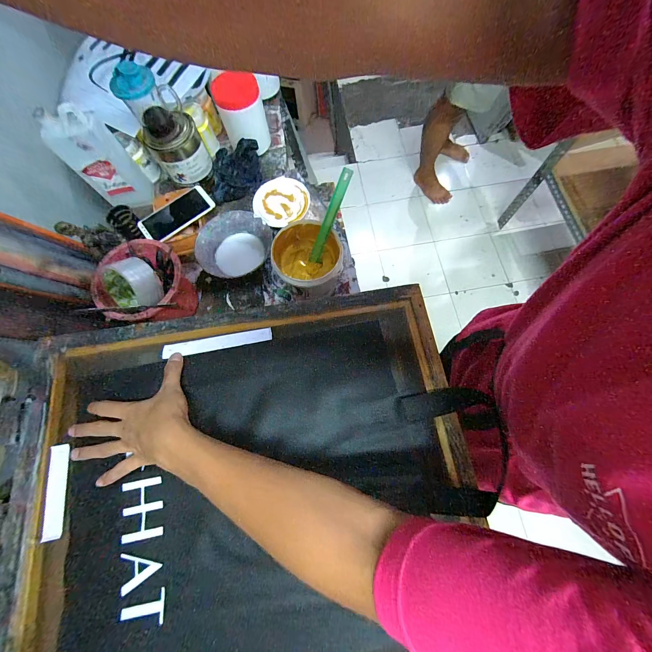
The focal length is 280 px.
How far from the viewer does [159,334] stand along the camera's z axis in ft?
1.428

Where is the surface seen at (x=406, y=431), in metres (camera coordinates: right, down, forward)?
(0.109, 0.144, 0.388)

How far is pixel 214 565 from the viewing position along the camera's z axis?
0.340 metres

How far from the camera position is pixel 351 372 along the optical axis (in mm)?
421

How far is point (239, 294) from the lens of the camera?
0.615 meters

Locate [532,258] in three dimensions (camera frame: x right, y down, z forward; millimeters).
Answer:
(1054, -344, 1452)

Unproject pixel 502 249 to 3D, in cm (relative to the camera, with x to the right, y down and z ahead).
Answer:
(92.4, -39.8, 148.8)

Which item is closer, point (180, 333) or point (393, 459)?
point (393, 459)

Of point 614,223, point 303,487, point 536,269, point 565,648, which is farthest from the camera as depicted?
point 536,269

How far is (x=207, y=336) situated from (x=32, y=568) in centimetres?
33.8

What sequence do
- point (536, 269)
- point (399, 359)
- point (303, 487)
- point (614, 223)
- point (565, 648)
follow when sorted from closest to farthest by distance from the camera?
point (565, 648)
point (614, 223)
point (303, 487)
point (399, 359)
point (536, 269)

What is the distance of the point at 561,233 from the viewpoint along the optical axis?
144.3 centimetres

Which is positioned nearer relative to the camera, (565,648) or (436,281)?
(565,648)

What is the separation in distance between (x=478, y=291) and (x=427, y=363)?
1.208m

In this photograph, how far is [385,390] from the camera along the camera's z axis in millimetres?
408

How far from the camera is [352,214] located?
1487 millimetres

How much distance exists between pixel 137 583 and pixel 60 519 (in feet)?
0.426

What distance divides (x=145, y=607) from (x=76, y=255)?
0.577 metres

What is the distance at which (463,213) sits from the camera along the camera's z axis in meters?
1.539

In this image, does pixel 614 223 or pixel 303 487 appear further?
pixel 303 487

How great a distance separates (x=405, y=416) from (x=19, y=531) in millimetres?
508

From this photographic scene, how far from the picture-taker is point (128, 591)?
0.332m

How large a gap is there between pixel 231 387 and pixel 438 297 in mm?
1278
